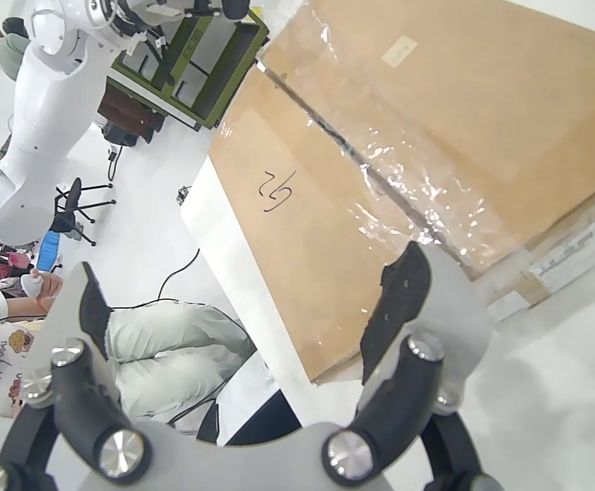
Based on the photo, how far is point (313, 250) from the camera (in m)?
0.226

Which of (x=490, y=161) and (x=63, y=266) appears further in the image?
(x=63, y=266)

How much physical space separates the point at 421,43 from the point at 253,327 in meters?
0.414

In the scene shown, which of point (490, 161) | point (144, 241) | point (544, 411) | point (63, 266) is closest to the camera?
point (490, 161)

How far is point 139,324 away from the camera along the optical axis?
0.865m

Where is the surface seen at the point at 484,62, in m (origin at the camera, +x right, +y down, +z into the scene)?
(0.106, -0.103, 0.176)

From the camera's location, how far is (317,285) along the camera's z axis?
8.53 inches

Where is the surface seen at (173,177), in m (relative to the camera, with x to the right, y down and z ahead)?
(-0.952, -0.521, 2.156)

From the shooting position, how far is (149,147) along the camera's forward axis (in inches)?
102.88

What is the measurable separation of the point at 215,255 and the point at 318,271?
0.418 m

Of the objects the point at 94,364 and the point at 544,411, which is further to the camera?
the point at 544,411

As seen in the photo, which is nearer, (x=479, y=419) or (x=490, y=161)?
(x=490, y=161)

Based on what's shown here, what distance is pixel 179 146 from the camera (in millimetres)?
2213

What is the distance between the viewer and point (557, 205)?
0.140 metres

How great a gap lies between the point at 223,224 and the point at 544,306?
1.639 feet

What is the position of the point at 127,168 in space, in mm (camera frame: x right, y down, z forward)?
(-1788, -806, 2884)

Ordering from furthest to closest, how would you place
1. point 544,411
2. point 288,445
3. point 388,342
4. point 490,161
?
1. point 544,411
2. point 490,161
3. point 388,342
4. point 288,445

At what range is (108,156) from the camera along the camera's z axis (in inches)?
127.96

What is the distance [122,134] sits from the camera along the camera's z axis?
8.955 ft

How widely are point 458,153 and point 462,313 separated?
12.0cm

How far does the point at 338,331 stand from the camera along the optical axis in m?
0.197

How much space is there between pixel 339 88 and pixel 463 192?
0.134 metres

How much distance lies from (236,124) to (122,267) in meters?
2.483
